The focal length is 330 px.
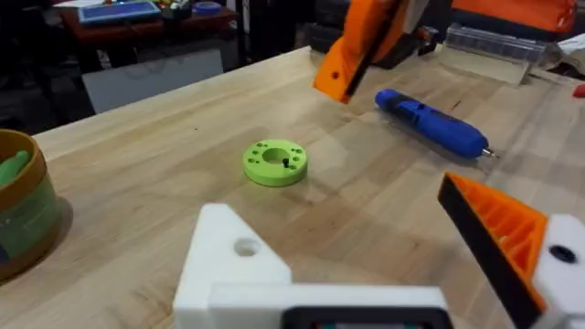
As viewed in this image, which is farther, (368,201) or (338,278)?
(368,201)

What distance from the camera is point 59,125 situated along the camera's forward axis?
6.818 ft

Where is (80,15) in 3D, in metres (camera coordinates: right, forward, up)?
(-0.834, 1.326, 0.609)

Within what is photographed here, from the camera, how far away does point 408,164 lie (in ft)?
1.61

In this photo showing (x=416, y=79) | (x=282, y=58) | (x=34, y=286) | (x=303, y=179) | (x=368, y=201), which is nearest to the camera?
(x=34, y=286)

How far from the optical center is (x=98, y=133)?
531 millimetres

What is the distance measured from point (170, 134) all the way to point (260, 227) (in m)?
0.25

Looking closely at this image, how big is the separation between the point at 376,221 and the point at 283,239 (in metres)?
0.11

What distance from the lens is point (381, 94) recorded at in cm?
60.3

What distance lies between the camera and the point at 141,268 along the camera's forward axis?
1.105ft

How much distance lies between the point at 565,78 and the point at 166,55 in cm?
143.9

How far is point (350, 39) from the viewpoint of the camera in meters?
0.30

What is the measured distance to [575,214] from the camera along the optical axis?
416 millimetres

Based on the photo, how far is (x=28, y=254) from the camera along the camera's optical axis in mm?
322

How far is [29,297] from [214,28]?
4.874 ft

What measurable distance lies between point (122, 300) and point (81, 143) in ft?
1.00

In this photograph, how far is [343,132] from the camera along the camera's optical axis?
0.55 metres

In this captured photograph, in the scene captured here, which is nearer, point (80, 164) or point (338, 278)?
point (338, 278)

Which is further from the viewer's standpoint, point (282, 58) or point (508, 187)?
point (282, 58)

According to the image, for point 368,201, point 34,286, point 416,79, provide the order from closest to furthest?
1. point 34,286
2. point 368,201
3. point 416,79

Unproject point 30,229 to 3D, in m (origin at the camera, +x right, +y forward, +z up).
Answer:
(-0.245, 0.314, -0.059)

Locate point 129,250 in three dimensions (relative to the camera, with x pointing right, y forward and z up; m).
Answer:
(-0.171, 0.354, -0.088)

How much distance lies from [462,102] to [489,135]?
0.12 metres
